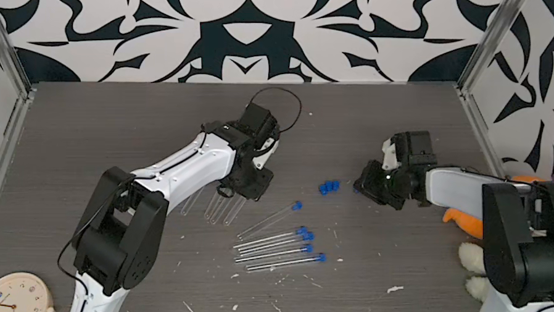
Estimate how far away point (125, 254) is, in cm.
55.2
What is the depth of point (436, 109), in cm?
123.1
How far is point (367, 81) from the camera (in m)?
1.301
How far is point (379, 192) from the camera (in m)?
0.916
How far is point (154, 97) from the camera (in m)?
1.267
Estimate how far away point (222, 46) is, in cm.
119.6
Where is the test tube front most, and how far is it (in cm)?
(320, 258), 92.3 cm
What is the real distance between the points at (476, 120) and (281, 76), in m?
0.530
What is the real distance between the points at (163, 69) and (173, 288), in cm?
59.2
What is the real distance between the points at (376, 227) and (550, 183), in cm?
48.0
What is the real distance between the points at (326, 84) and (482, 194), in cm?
75.1
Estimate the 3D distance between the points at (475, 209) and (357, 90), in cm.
66.4
